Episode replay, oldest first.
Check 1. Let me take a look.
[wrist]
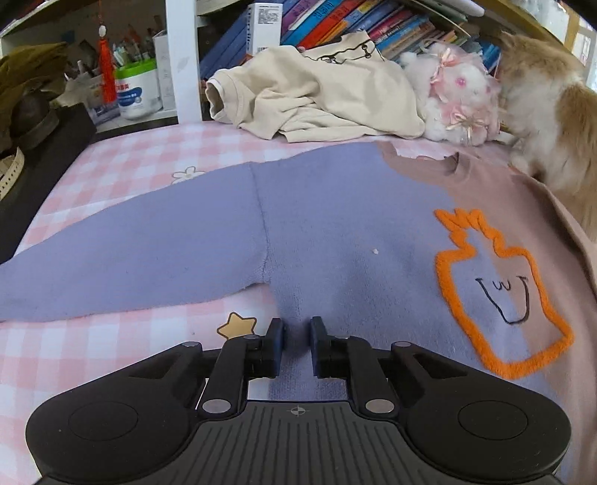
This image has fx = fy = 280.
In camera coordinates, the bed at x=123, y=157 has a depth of 30.2 cm.
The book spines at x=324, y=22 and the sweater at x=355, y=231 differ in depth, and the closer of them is the sweater.
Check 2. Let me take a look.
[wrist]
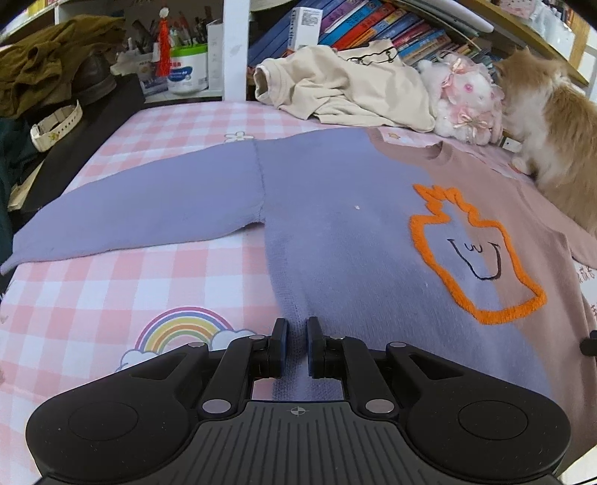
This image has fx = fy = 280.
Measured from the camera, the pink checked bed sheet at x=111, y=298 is 16.7 cm away.
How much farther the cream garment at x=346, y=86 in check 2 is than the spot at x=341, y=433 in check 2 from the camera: 34.5 cm.
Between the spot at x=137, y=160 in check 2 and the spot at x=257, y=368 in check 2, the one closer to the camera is the spot at x=257, y=368 in check 2.
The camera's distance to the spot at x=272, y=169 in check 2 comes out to 27.2 cm.
